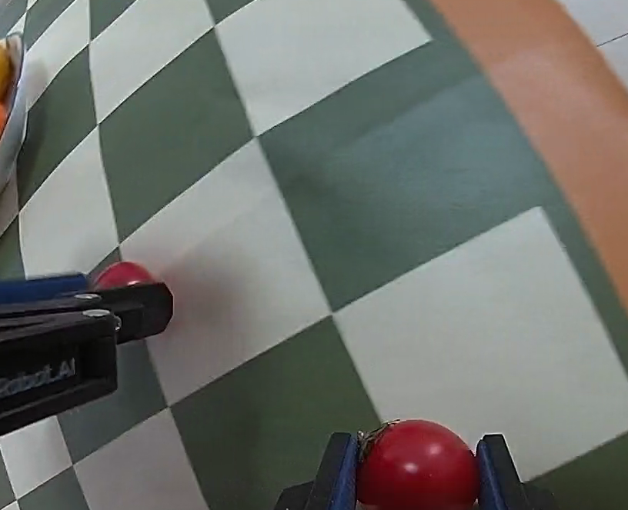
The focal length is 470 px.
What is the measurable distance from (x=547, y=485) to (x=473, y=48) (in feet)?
0.479

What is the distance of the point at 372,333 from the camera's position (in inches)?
5.65

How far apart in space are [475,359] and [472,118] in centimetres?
7.7

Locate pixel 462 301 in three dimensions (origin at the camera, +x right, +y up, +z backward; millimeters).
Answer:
(43, -13, -134)

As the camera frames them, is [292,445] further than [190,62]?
No

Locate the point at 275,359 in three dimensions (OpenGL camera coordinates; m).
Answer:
(-0.013, -0.034, -0.155)

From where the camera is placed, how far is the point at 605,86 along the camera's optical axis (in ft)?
0.418

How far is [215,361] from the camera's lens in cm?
16.5

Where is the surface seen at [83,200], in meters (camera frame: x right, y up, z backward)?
(-0.115, 0.030, -0.214)

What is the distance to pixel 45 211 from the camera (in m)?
0.229

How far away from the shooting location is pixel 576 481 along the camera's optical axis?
0.109 m

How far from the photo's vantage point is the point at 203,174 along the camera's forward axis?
7.22 inches

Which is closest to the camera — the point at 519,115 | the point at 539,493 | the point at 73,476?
the point at 539,493

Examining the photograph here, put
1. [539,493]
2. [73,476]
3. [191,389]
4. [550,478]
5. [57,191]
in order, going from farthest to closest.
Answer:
[57,191] > [73,476] > [191,389] > [550,478] > [539,493]

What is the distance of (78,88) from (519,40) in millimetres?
230

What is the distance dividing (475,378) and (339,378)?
4.2 centimetres

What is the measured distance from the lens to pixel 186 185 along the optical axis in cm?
18.6

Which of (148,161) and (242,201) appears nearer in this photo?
(242,201)

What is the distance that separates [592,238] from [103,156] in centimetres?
21.1

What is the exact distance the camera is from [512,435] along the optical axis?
120 mm

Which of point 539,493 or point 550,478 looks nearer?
point 539,493

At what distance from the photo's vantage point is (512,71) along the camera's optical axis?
0.465 ft

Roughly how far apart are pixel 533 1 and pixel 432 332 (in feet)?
0.412
